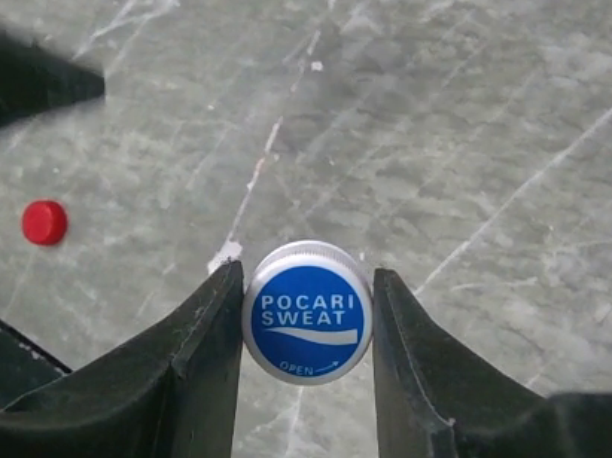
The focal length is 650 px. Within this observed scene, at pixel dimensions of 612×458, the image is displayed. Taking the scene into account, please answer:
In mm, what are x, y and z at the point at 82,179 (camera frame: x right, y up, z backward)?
(-156, 36, -459)

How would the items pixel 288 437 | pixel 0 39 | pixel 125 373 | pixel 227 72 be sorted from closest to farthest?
pixel 125 373 < pixel 0 39 < pixel 288 437 < pixel 227 72

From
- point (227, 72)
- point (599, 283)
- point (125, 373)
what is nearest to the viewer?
point (125, 373)

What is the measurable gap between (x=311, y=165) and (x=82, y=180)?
174 millimetres

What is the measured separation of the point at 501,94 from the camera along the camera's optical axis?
34.8 centimetres

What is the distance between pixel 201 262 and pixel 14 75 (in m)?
0.232

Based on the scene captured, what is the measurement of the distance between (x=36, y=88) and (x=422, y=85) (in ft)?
0.739

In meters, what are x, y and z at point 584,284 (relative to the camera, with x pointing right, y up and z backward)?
(0.144, -0.029, -0.329)

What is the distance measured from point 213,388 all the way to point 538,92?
0.308 m

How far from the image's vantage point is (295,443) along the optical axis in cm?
38.5

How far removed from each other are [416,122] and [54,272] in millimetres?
277

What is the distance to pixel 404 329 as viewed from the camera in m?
0.099

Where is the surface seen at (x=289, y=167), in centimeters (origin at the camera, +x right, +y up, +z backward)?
(-1.0, 3.8, -39.7)

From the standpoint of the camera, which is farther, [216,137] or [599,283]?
[216,137]

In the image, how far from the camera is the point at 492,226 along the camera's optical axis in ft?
1.143

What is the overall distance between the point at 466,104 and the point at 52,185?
0.297m

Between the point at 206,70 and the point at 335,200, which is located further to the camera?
the point at 206,70

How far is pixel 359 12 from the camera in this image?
382 millimetres

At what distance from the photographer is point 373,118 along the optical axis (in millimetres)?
376

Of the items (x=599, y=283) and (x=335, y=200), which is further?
(x=335, y=200)

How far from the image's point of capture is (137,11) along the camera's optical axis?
0.445 m

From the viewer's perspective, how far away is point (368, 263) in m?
0.374

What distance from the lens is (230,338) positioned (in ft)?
0.325
